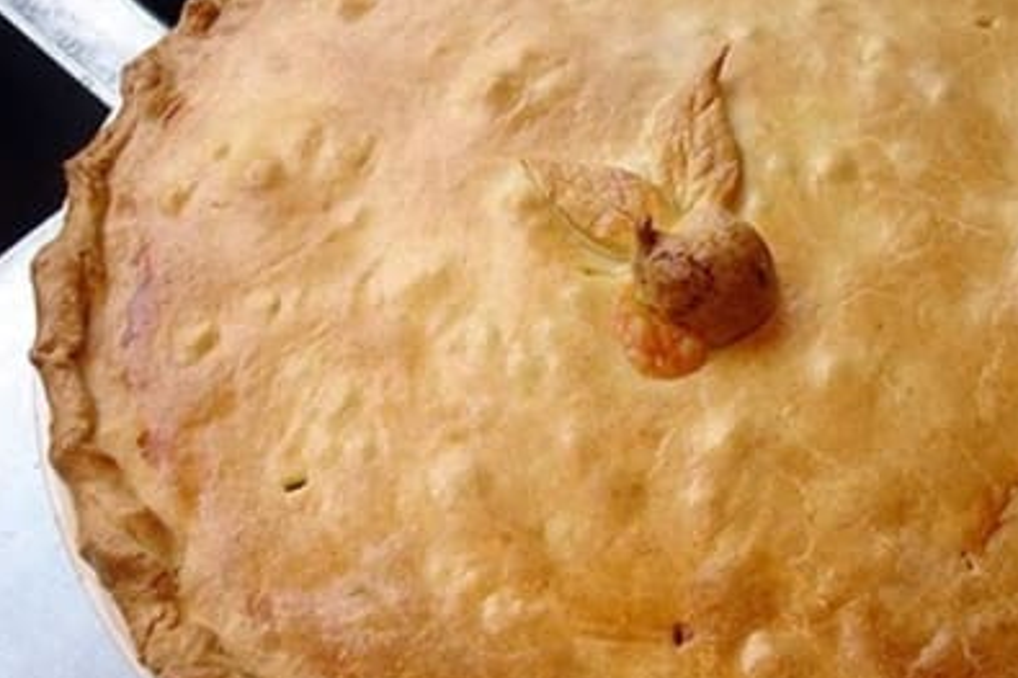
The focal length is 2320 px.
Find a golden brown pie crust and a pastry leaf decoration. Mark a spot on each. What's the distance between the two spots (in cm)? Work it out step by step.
Golden brown pie crust: pixel (756, 498), depth ≈ 48.3 cm
Pastry leaf decoration: pixel (686, 253), depth ≈ 48.0 cm
Offset in the image plane ≈ 5.3 cm
Depth offset = 48.3 - 48.0 = 0.3 cm
Distance = √(offset in the image plane² + depth offset²) = √(5.3² + 0.3²) = 5.3 cm
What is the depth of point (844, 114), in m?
0.529
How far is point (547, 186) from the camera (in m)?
0.512
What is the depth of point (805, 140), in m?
0.524
